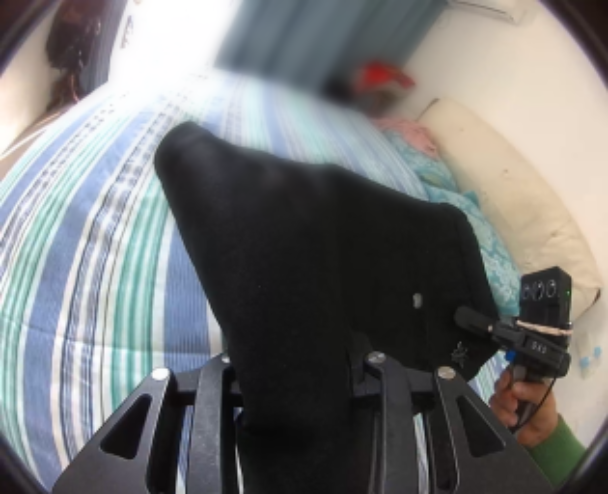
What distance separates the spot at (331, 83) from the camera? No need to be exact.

approximately 1.8 meters

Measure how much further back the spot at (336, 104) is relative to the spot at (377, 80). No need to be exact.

approximately 0.3 meters

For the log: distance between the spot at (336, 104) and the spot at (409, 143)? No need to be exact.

approximately 1.1 meters

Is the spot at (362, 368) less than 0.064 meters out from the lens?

no

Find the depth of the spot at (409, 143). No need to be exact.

approximately 1.2 meters

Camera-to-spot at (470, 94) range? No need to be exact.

approximately 1.1 meters

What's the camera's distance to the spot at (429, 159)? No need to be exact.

approximately 1.1 meters

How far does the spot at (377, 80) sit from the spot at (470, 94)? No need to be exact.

approximately 0.8 meters

